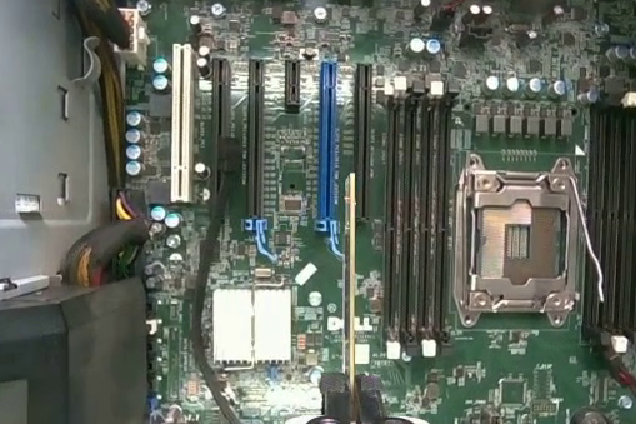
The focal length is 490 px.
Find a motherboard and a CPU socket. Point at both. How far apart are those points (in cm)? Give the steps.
Motherboard: pixel (407, 245), depth ≈ 28.9 cm
CPU socket: pixel (515, 258), depth ≈ 29.4 cm
Difference in the image plane ≈ 6.6 cm
Depth difference = 29.4 - 28.9 = 0.5 cm
Total distance = sqrt(difference in the image plane^2 + depth difference^2) = sqrt(6.6^2 + 0.5^2) = 6.6 cm
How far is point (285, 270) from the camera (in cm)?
28.8
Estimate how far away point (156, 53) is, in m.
0.278
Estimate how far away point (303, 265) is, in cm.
28.9
